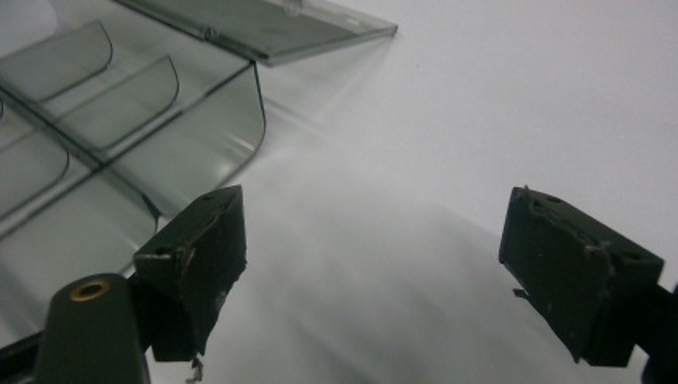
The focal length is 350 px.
Operator: the depth at point column 256, row 220, in inches? A rough figure will do.
Robot: 6
Operator: Estimate the real-world distance between the box at column 120, row 136 and point column 256, row 220. [inches] A rough figure will do.
Robot: 3
Operator: In this photo, does point column 419, row 152 lie less than 20 inches from the point the shot was taken from?
Robot: yes
Operator: For this image, determine the depth of the box at column 120, row 136. [inches] A rough figure will do.
Robot: 7
Operator: Please tell me the depth of point column 440, row 330 as seen from the camera. [inches] A rough figure will do.
Robot: 5
Operator: Need depth of point column 127, row 90 from the camera. [inches] A rough figure will do.
Robot: 7
Operator: Assess if point column 403, row 268 is at a larger distance from the camera than point column 331, row 50.
Robot: no
Operator: What distance separates point column 592, row 34 from the camera, in inches? A rough figure will do.
Robot: 9
